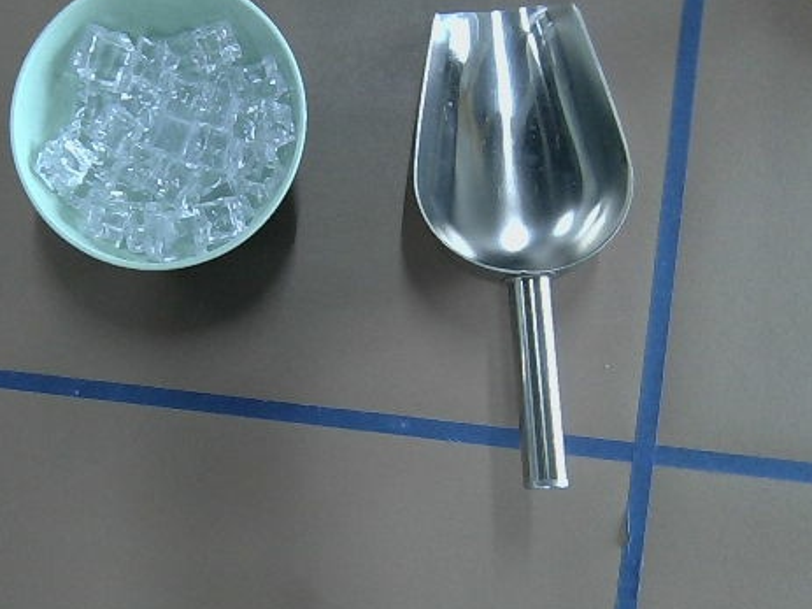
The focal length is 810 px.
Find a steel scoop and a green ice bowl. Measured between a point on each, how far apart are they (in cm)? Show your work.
Steel scoop: pixel (523, 174), depth ≈ 38.4 cm
Green ice bowl: pixel (141, 4), depth ≈ 37.7 cm
Offset across the image ≈ 19.6 cm
Depth offset = 38.4 − 37.7 = 0.7 cm
Distance = √(offset across the image² + depth offset²) = √(19.6² + 0.7²) = 19.6 cm
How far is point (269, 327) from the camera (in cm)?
41.5
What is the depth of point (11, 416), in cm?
42.4
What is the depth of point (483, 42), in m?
0.394
